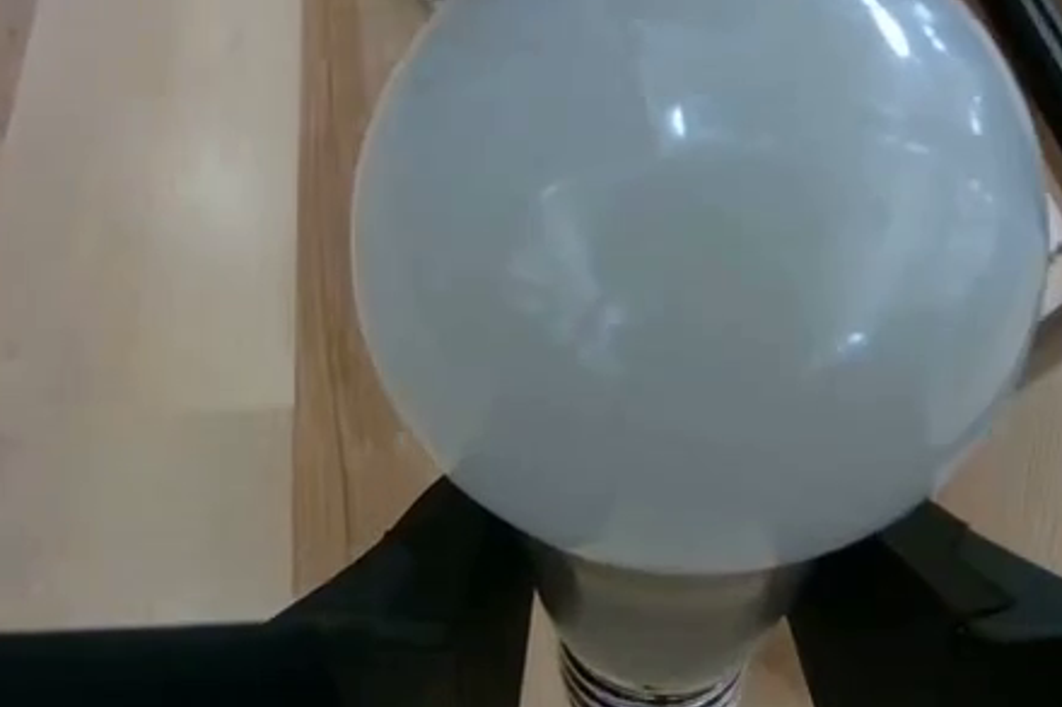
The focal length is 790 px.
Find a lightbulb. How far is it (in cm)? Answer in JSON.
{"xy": [703, 242], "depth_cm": 5.7}
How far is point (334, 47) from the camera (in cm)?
30.2
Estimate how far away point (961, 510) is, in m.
0.223
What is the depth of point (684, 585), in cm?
7.1
